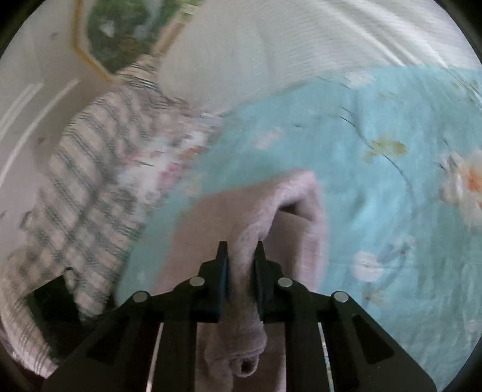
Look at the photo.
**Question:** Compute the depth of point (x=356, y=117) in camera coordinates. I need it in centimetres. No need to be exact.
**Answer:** About 23 cm.

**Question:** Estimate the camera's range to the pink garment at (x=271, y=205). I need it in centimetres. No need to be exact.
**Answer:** About 14 cm from the camera.

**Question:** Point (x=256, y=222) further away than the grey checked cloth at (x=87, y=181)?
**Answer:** No.

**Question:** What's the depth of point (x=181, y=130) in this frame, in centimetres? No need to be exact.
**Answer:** It's roughly 60 cm from the lens.

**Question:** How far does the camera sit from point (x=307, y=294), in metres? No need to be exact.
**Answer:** Maybe 0.07 m.

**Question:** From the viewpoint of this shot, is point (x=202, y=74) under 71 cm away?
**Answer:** Yes.

